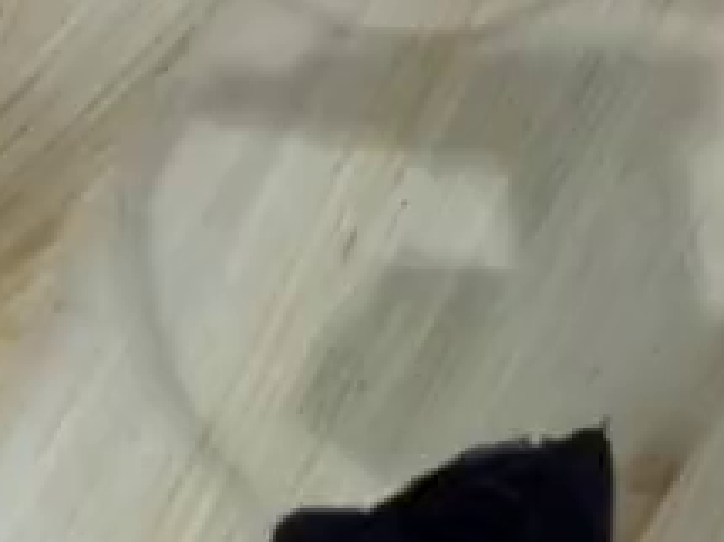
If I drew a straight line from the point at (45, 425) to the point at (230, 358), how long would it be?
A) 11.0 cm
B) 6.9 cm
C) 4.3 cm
B)
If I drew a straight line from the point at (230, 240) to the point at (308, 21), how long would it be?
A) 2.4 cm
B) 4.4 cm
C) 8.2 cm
C)
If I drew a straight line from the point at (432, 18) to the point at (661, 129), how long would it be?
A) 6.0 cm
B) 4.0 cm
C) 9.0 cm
C)
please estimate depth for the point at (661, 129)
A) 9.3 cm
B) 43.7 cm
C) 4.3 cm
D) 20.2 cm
B)
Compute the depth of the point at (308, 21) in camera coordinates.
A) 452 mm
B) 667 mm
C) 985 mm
A)
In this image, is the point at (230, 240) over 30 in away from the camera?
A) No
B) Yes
A)
